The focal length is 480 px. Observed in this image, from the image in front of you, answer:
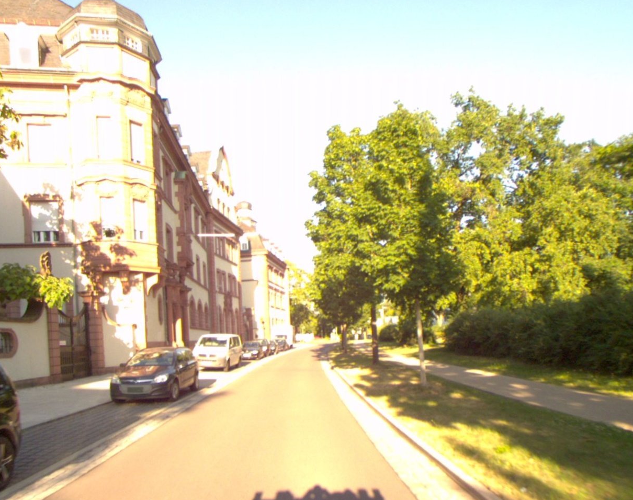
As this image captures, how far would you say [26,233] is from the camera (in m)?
23.9

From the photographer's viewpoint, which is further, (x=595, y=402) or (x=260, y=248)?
(x=260, y=248)

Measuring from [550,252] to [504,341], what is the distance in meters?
8.50

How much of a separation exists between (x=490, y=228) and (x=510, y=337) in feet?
34.4

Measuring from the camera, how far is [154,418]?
10.1 metres

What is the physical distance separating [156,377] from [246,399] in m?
2.59

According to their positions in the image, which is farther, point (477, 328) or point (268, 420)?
point (477, 328)

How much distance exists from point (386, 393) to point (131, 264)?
17.4 metres

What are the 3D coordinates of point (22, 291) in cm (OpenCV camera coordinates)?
(-1010, 137, 1563)

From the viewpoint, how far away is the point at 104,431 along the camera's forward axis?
874 cm

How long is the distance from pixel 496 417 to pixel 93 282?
20081 millimetres

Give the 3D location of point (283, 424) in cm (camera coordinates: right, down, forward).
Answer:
(-68, 341, 885)

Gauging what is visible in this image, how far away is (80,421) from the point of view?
9.84 meters

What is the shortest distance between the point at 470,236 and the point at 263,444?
25.5m

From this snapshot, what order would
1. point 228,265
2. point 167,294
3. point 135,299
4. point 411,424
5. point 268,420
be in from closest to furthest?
point 411,424, point 268,420, point 135,299, point 167,294, point 228,265

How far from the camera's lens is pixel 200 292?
42.6m

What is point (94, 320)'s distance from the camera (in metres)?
21.6

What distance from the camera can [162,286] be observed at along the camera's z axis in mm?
26631

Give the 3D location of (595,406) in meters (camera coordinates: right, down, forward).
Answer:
(4.68, 2.66, 8.03)

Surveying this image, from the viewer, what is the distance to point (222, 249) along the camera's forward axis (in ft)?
177

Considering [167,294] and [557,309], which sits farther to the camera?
[167,294]

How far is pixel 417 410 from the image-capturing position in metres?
8.63

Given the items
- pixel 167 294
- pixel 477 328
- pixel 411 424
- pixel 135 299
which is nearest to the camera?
pixel 411 424
